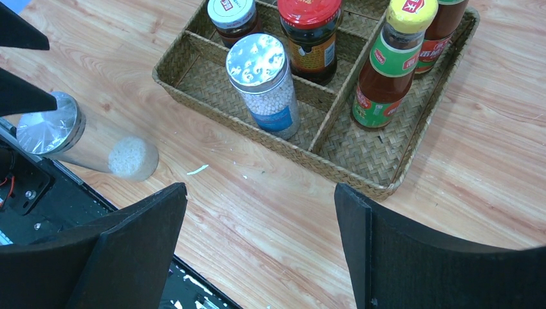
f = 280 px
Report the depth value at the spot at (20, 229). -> 0.416 m
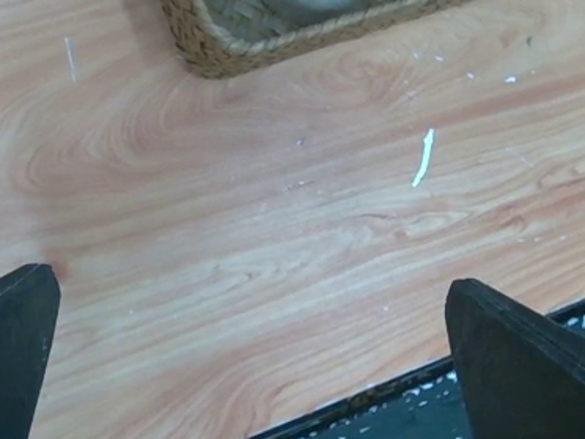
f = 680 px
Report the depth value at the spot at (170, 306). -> 0.343 m
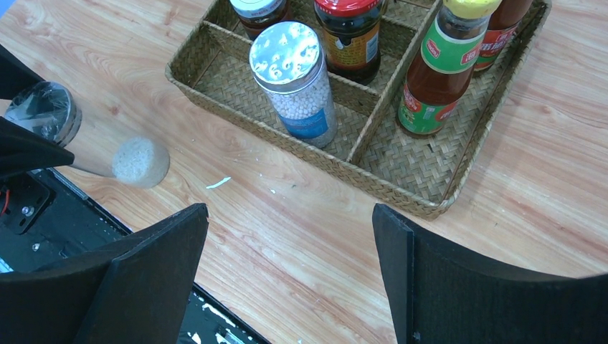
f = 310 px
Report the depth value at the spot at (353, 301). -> 0.319 m
